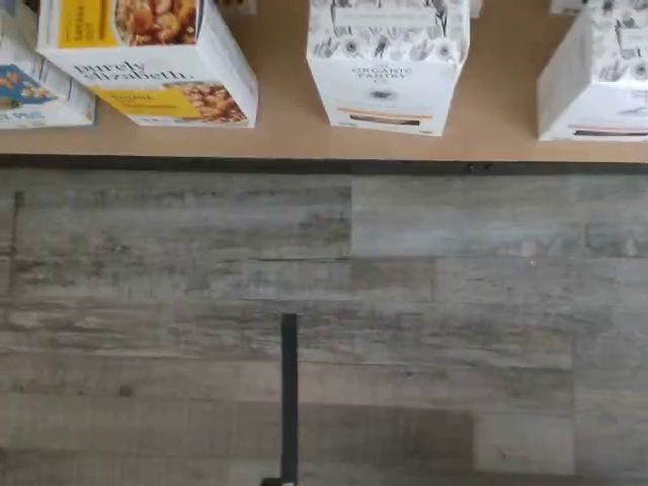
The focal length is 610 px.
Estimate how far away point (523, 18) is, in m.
0.649
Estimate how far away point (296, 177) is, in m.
0.733
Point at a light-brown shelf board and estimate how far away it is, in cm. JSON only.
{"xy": [516, 35], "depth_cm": 64.7}
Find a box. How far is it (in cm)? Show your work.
Position in the image: (386, 58)
Edge pixels: (310, 67), (462, 67)
Size in the image = 462 - 310 = 152 px
True size ≈ 12.1 cm
Depth = focal length * true size / size in the image = 610 * 12.1 / 152 = 48.6 cm
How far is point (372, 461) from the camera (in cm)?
69.1
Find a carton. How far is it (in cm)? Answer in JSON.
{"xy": [42, 96], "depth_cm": 59.9}
